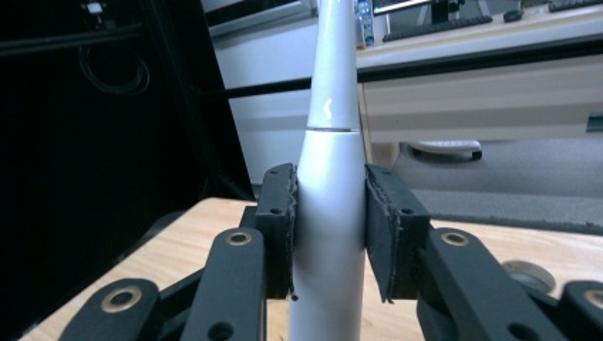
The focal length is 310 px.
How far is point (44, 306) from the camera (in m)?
1.075
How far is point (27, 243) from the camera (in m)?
1.024
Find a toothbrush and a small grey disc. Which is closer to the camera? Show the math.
Toothbrush: pixel (330, 206), depth ≈ 9.2 cm
Small grey disc: pixel (529, 273), depth ≈ 32.2 cm
Compare the depths: 9.2 < 32.2
Answer: toothbrush
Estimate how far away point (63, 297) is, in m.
1.123
